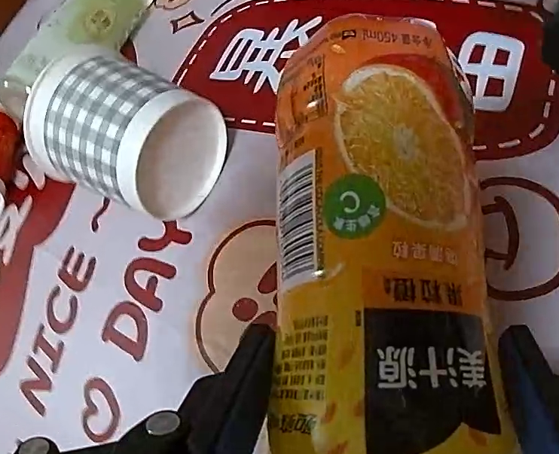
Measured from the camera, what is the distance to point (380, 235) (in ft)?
0.319

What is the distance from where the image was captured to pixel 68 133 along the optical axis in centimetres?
18.5

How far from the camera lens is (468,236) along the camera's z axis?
0.102 meters

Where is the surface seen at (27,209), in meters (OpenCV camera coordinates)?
(-0.178, -0.011, 0.290)

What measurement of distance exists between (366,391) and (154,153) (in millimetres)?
127

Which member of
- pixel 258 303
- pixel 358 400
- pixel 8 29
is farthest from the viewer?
pixel 8 29

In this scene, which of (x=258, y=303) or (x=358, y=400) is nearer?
(x=358, y=400)

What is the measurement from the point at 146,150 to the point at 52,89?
6.9 centimetres

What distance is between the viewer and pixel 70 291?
0.233 meters

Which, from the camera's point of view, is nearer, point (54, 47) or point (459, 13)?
point (459, 13)

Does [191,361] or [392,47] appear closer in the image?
[392,47]

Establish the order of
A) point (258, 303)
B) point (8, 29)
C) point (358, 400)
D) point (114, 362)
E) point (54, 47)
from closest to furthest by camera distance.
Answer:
point (358, 400) < point (258, 303) < point (114, 362) < point (54, 47) < point (8, 29)

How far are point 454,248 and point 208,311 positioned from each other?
0.115 meters

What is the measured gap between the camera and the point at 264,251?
184 millimetres

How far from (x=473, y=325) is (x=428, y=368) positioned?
0.63 inches

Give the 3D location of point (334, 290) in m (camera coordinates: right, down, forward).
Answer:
(0.011, 0.013, 0.097)

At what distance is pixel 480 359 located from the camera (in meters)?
0.089

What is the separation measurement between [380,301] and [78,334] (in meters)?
0.183

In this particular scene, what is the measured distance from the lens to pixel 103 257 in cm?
23.0

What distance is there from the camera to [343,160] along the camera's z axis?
106 mm

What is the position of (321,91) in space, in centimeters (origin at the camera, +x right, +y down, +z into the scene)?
(1.0, -3.5, 11.7)

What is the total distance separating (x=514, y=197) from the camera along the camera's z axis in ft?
0.478
